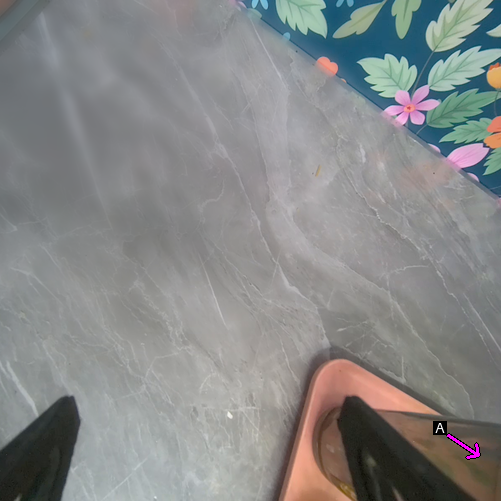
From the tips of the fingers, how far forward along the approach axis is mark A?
19 millimeters.
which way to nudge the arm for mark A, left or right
Right.
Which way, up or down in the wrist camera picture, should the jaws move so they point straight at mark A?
Down.
